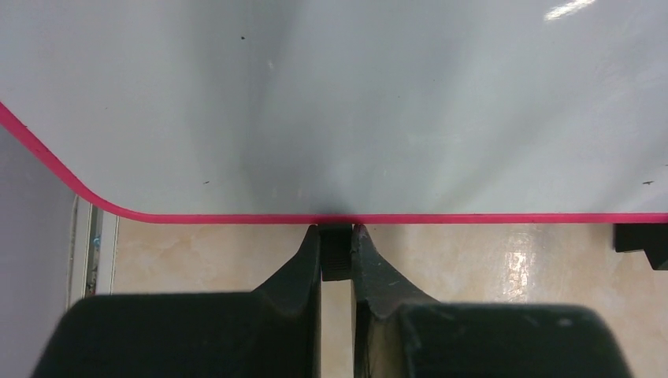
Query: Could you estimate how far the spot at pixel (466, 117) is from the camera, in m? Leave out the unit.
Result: 0.105
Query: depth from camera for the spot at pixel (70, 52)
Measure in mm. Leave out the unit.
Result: 97
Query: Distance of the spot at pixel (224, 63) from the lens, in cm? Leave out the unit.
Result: 9.6
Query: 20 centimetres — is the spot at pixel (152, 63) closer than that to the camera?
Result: yes
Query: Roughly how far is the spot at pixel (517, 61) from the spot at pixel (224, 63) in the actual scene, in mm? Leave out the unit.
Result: 81
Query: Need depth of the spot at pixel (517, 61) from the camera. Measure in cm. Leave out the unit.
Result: 9.2
